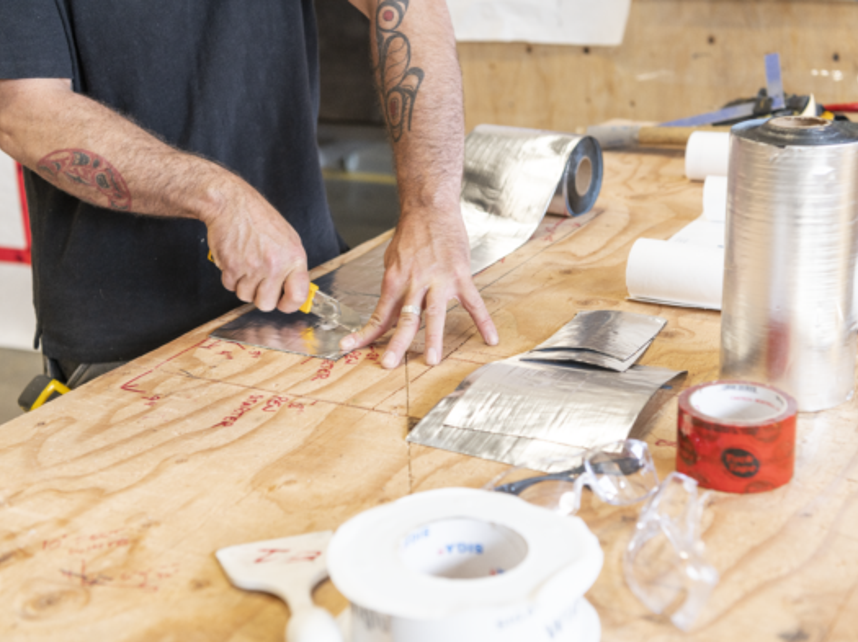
Between the yellow utility knife near (x=326, y=307) and the plastic tape spool near (x=737, y=436), the one that comes first in depth is the plastic tape spool.
The depth at the silver metallic roll near (x=793, y=257) is 1.2m.
Pixel (x=536, y=477) has a depth from the camera of 1.2m.
